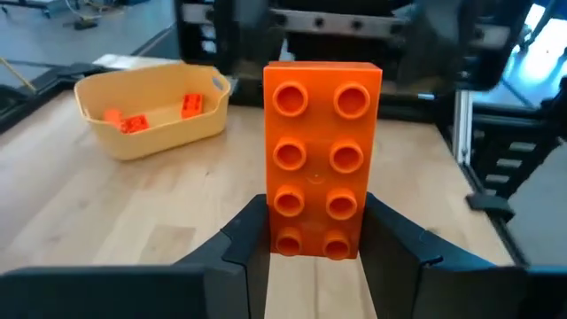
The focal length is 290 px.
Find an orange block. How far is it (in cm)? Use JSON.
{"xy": [320, 159], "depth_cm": 8.7}
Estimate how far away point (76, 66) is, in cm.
57.4
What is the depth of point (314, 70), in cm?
7.9
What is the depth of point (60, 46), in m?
2.74
